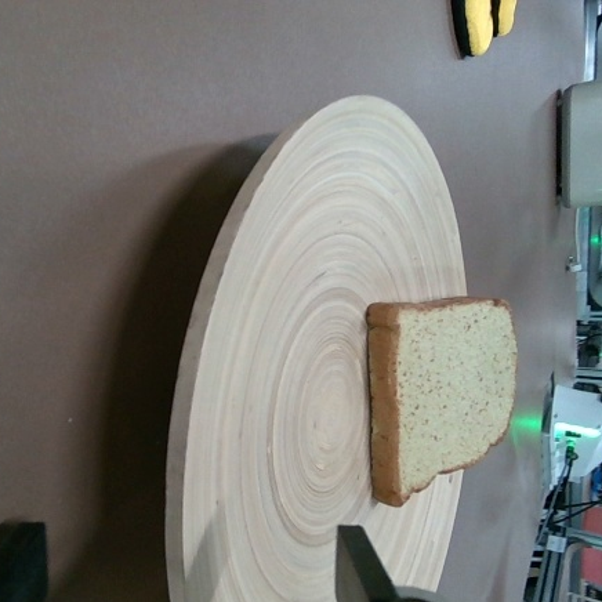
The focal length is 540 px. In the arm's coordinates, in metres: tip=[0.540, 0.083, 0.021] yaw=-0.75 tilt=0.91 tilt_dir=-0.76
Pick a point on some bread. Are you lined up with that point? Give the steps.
Bread: pixel (441, 355)
Where the gripper would land if lowered vertically: (193, 539)
Error right in the picture ~ 0.206 m
Error up in the picture ~ 0.034 m
Picture right, in the arm's axes = (cos(yaw), sin(yaw)) = (cos(-0.75), sin(-0.75)) = (0.732, -0.682)
Picture up, in the arm's axes = (-sin(yaw), cos(yaw)) = (0.682, 0.732)
Move = error right * picture right + error up * picture up = 0.206 * (0.732, -0.682) + 0.034 * (0.682, 0.732) = (0.174, -0.116) m
New position = tip + move = (0.540, 0.083) + (0.174, -0.116) = (0.714, -0.033) m
Length of the move = sqrt(0.174**2 + (-0.116)**2) = 0.209 m
Lined up (within 0.02 m)? 0.209 >= 0.02, so no
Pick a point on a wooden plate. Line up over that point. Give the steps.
Wooden plate: pixel (340, 224)
Where the gripper would land if lowered vertically: (193, 539)
Error right in the picture ~ 0.116 m
Error up in the picture ~ 0.106 m
Picture right, in the arm's axes = (cos(yaw), sin(yaw)) = (cos(-0.75), sin(-0.75)) = (0.732, -0.682)
Picture up, in the arm's axes = (-sin(yaw), cos(yaw)) = (0.682, 0.732)
Move = error right * picture right + error up * picture up = 0.116 * (0.732, -0.682) + 0.106 * (0.682, 0.732) = (0.157, -0.002) m
New position = tip + move = (0.540, 0.083) + (0.157, -0.002) = (0.697, 0.081) m
Length of the move = sqrt(0.157**2 + (-0.002)**2) = 0.157 m
Already lined up (within 0.02 m)? 0.157 >= 0.02, so no
